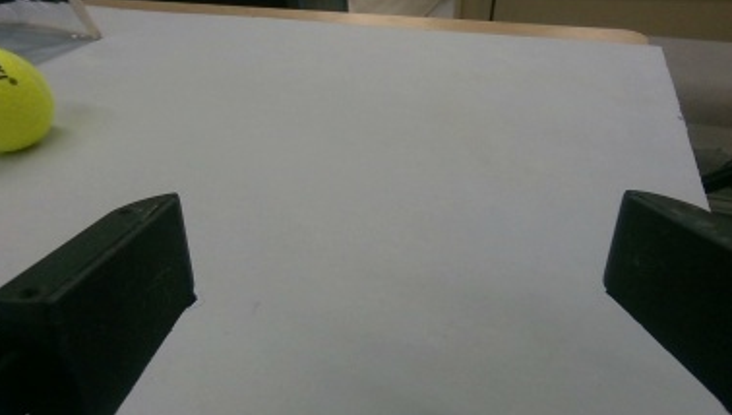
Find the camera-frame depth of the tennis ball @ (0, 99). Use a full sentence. The camera sees the tennis ball @ (0, 99) at a depth of 24.7 centimeters.
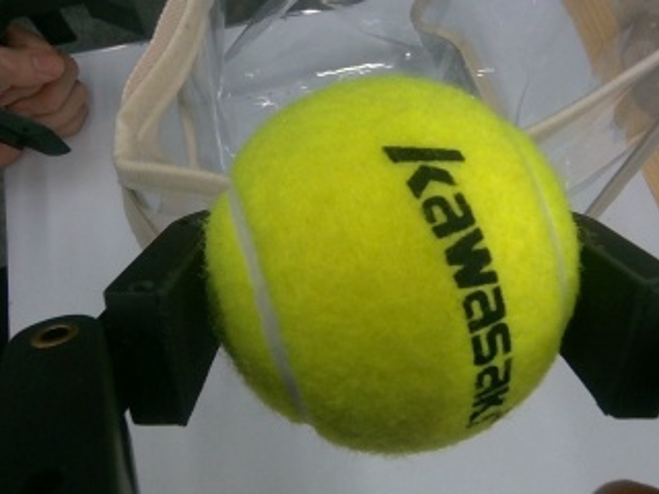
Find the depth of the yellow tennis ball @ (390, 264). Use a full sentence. The camera sees the yellow tennis ball @ (390, 264) at a depth of 6.1 centimeters.
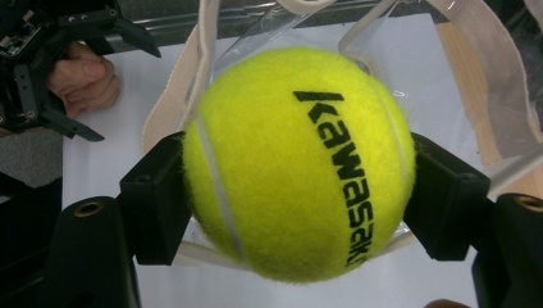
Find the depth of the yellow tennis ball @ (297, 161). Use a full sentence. The camera sees the yellow tennis ball @ (297, 161) at a depth of 6.0 centimeters.
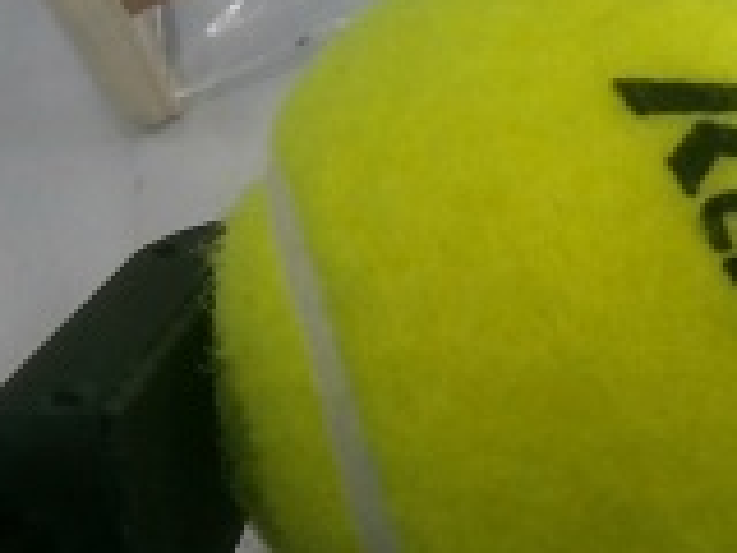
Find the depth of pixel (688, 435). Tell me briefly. The camera sees pixel (688, 435) at a depth of 5.7 centimeters.
